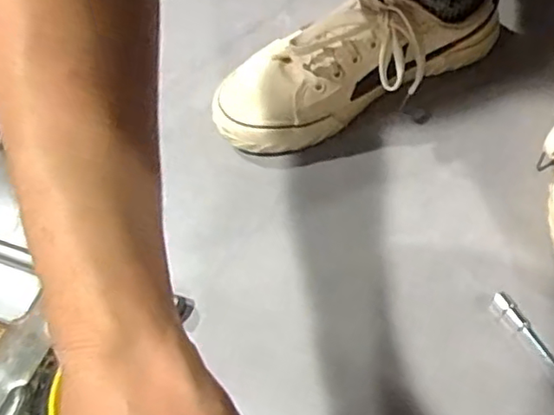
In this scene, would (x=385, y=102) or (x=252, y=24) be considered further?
(x=252, y=24)

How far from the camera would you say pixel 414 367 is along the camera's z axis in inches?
15.93

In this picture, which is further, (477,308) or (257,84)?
(257,84)

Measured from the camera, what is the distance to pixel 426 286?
1.415ft

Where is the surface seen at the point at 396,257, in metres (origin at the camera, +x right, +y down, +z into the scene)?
(0.094, 0.039, 0.442)

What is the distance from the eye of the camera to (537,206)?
1.479 ft

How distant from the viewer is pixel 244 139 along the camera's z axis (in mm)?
486

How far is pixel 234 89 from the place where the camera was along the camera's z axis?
498 millimetres

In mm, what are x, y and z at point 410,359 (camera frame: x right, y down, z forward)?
(98, 111, 408)

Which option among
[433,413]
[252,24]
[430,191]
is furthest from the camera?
[252,24]

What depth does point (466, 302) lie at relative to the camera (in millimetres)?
421

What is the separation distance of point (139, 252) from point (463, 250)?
30.3 centimetres

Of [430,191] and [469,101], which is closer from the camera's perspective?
[430,191]

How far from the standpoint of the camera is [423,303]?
0.425 metres

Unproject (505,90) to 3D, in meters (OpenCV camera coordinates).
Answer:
(0.207, -0.105, 0.510)

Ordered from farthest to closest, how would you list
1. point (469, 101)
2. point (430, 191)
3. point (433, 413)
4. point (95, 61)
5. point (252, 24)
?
point (252, 24) > point (469, 101) > point (430, 191) > point (433, 413) > point (95, 61)

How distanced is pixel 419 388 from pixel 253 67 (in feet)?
0.965

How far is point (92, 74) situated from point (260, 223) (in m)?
0.263

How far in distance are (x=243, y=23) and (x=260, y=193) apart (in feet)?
0.611

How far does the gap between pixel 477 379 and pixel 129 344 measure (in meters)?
0.290

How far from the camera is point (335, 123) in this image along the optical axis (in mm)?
491

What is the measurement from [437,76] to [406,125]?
61 millimetres

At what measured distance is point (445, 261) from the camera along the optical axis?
0.439 metres
